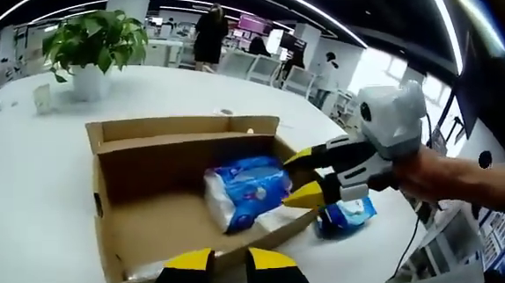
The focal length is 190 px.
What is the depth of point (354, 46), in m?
4.129
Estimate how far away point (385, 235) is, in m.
0.321
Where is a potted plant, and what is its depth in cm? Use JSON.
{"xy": [100, 41], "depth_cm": 30.7}
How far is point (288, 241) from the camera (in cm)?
26.5
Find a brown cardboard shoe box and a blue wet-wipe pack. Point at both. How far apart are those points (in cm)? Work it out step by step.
Brown cardboard shoe box: at (151, 161), depth: about 23.7 cm
Blue wet-wipe pack: at (245, 187), depth: about 25.4 cm
Gap across the image: about 13.3 cm
Depth gap = 25.4 - 23.7 = 1.7 cm
Total distance = sqrt(gap across the image^2 + depth gap^2) = sqrt(13.3^2 + 1.7^2) = 13.4 cm
